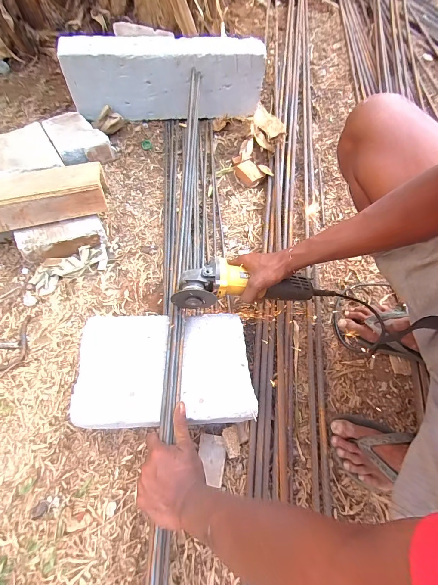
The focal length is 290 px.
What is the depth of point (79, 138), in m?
0.901
